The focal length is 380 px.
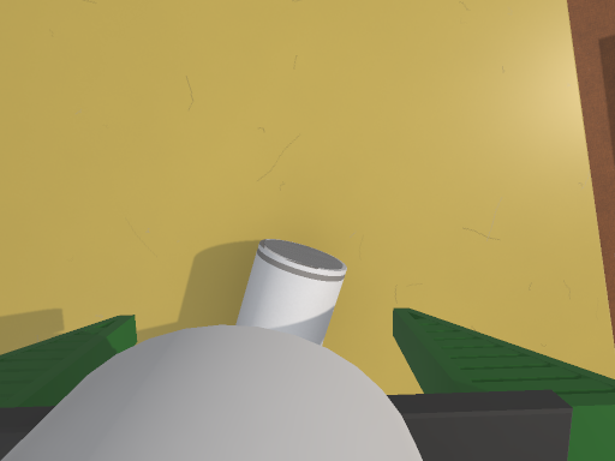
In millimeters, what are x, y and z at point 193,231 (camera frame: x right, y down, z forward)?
(-45, 0, 149)

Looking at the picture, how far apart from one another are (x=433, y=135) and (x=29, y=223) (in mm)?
160

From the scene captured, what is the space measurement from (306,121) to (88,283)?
10.7 centimetres

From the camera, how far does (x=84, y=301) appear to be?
0.151 meters

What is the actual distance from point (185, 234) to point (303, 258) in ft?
0.170

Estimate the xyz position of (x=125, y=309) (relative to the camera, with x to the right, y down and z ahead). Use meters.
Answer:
(-0.074, 0.032, 0.153)

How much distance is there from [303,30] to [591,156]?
4.225 ft

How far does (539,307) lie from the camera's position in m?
0.165

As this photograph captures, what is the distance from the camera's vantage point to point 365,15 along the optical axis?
13.9 centimetres

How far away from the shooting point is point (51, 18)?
0.132 meters

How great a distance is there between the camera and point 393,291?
0.523ft

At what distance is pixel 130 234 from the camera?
147 mm

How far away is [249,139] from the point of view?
14.4 centimetres

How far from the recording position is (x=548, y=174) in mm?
155

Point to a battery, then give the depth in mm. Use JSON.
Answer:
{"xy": [292, 289], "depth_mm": 122}
